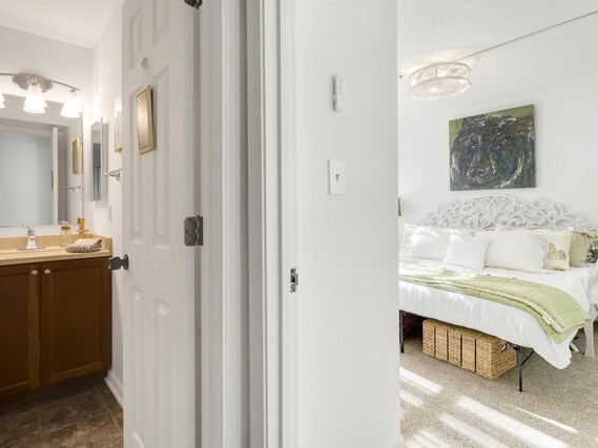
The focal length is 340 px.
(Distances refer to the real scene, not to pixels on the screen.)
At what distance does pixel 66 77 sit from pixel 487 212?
4.42 m

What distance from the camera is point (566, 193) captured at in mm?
3625

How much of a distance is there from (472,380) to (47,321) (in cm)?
282

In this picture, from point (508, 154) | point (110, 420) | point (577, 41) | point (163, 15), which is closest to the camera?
point (163, 15)

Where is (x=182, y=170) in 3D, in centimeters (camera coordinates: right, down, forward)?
(-35, -16, 100)

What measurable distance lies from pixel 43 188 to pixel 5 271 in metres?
0.84

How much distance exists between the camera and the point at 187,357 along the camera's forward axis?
101cm

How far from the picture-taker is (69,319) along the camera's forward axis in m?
2.13

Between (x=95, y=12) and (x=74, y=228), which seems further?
(x=74, y=228)

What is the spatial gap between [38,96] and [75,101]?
0.24 meters

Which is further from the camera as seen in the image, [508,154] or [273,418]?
[508,154]

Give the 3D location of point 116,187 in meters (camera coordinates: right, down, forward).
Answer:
(-1.17, -0.23, 2.12)

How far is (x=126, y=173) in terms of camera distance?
4.86 feet

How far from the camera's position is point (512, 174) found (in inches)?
153

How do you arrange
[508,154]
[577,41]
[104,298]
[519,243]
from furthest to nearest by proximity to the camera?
[508,154] → [519,243] → [577,41] → [104,298]

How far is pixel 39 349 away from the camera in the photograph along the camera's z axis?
2024mm

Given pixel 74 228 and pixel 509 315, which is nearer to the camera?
pixel 509 315

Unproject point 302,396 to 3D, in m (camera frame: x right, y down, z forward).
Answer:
(0.01, 0.57, 1.12)

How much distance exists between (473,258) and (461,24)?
2.01 m

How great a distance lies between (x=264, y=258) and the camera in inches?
35.4

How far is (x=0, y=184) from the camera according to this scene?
2.30 m

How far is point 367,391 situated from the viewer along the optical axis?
1.35 metres

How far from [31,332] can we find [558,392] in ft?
10.9
